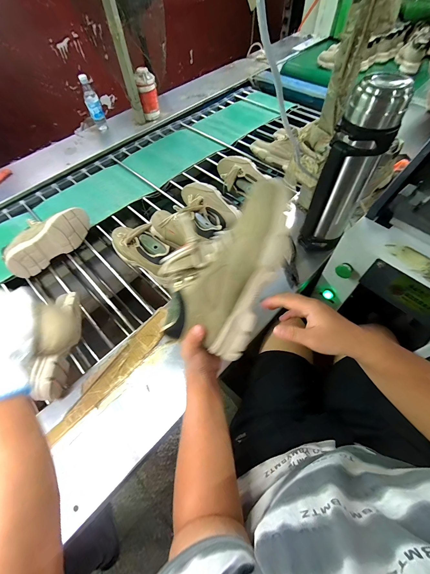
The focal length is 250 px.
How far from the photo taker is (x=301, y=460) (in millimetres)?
424

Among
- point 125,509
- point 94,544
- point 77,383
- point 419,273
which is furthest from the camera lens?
point 125,509

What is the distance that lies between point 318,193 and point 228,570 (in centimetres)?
69.4

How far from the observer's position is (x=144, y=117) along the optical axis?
4.203 feet

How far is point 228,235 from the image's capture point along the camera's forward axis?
340 millimetres

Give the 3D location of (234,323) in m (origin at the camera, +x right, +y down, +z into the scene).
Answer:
(0.030, 0.055, 0.380)

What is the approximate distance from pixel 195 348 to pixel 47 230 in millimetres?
699

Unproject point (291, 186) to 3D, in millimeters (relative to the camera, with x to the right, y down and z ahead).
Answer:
(274, -359, 882)

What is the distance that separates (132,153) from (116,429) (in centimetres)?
121.8

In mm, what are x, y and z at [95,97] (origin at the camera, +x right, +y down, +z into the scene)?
(-575, -912, 1191)

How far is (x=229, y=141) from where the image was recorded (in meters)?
1.262

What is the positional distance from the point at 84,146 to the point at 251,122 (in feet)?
2.998

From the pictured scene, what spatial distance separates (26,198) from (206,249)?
1131 mm

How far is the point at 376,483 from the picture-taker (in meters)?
0.288

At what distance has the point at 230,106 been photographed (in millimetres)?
1481

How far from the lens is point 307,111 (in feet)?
4.787

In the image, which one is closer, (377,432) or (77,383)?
(377,432)

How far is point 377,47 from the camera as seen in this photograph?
1.582m

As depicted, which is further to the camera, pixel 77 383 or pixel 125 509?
pixel 125 509

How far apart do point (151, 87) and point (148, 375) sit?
1348 mm

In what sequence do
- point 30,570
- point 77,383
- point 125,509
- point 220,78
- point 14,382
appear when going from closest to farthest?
1. point 30,570
2. point 14,382
3. point 77,383
4. point 125,509
5. point 220,78

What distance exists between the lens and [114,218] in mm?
964

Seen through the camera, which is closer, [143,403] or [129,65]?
[143,403]
